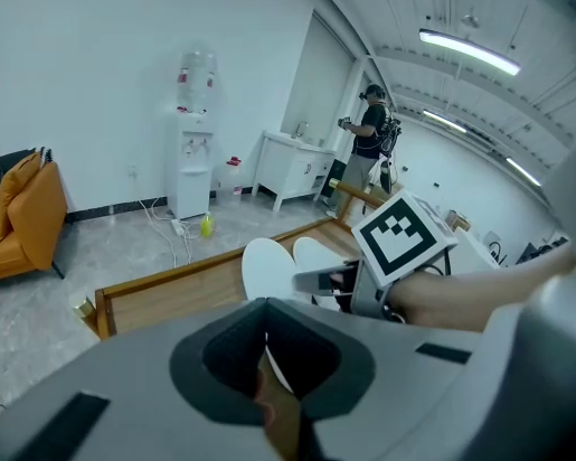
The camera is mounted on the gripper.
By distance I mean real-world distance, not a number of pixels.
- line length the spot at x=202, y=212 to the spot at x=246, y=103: 112.8cm
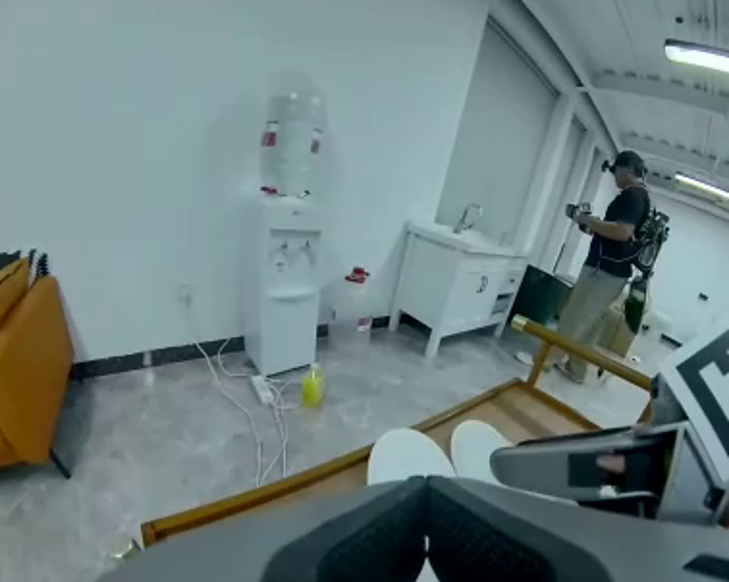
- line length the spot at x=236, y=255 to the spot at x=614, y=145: 515.0cm
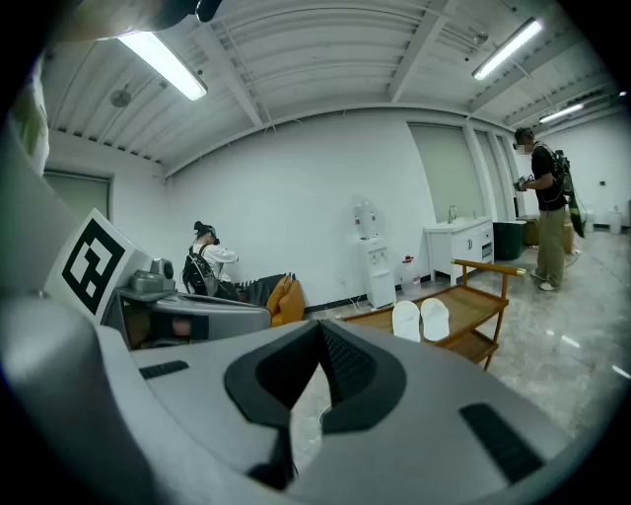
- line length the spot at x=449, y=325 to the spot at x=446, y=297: 21.4cm
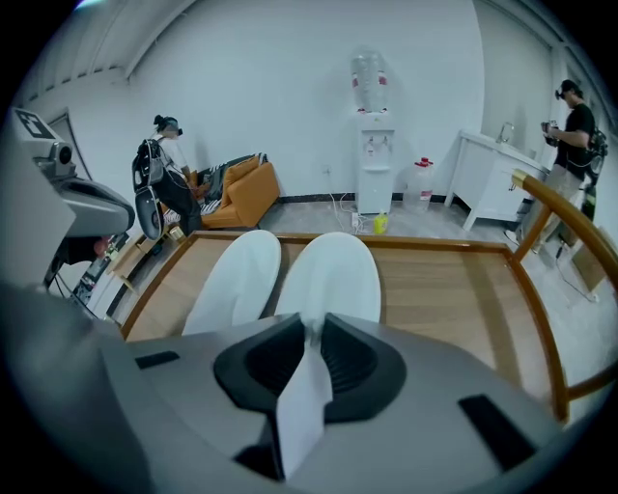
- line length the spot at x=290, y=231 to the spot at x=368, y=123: 107.7cm
